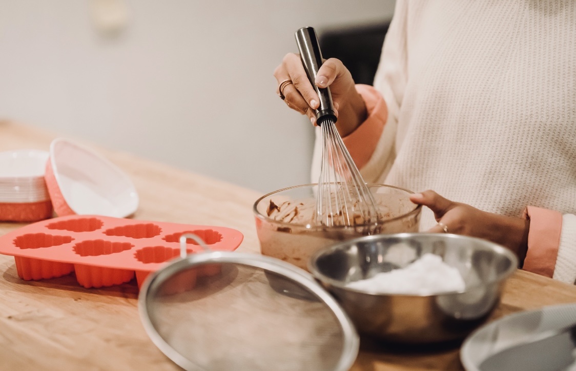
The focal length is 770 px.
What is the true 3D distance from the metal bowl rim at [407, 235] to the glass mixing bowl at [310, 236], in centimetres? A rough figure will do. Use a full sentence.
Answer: As the crow flies, the metal bowl rim at [407, 235] to the glass mixing bowl at [310, 236] is 11 cm.
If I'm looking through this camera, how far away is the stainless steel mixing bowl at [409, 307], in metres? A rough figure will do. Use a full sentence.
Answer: The stainless steel mixing bowl at [409, 307] lies at roughly 0.77 m from the camera.
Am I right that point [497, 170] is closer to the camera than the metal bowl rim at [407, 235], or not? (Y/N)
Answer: N
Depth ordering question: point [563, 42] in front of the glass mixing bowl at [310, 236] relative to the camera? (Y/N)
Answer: N
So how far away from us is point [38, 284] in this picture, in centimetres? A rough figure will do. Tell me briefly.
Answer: Point [38, 284] sits 104 cm from the camera.
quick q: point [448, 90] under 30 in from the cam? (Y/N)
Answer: N
